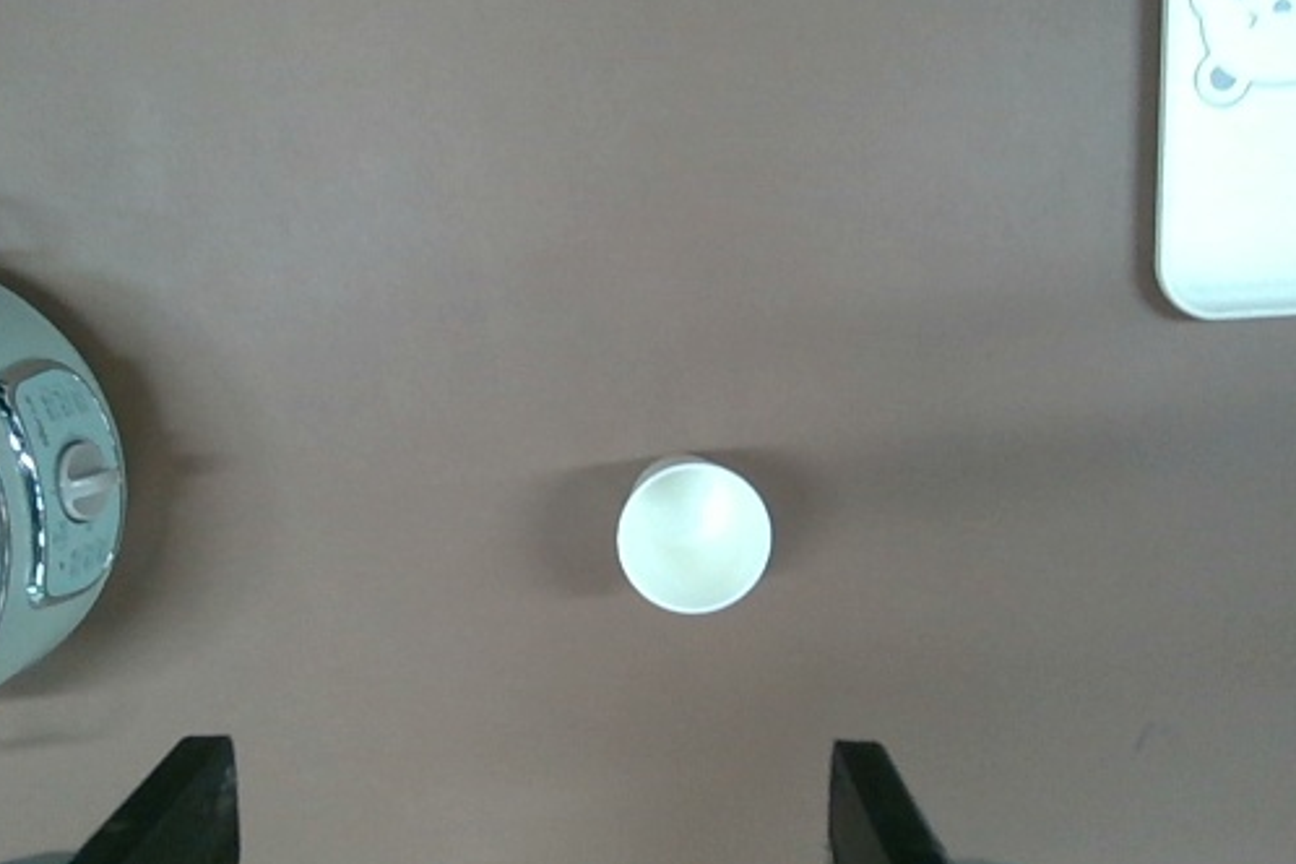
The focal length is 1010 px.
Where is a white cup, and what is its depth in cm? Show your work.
Position in the image: (696, 526)
Endpoints: (625, 510), (766, 566)
Size in the image = √((766 - 625)² + (566 - 510)²) = 152 px
Real size ≈ 7.5 cm
Depth = focal length × real size / size in the image = 1010 × 7.5 / 152 = 49.8 cm
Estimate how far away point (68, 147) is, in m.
0.558
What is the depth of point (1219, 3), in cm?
54.6
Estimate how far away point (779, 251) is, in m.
0.568
